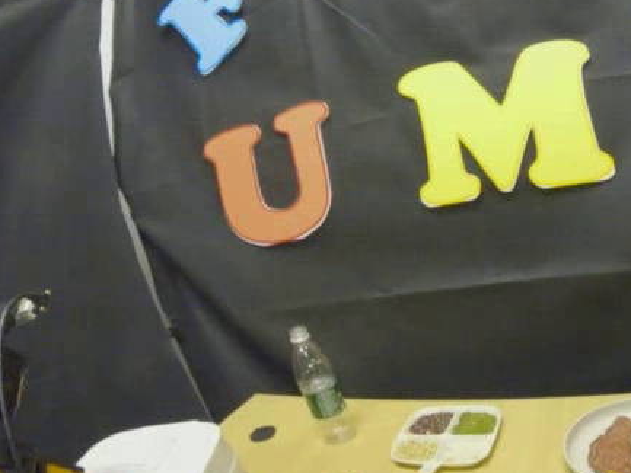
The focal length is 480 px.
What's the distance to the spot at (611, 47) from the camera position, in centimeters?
About 63.8 cm from the camera.
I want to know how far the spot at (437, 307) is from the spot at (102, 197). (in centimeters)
Around 88.4 cm.
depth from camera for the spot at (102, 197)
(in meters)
It's 1.122 m away.
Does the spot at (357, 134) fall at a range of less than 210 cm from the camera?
yes
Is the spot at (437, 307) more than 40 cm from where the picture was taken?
yes
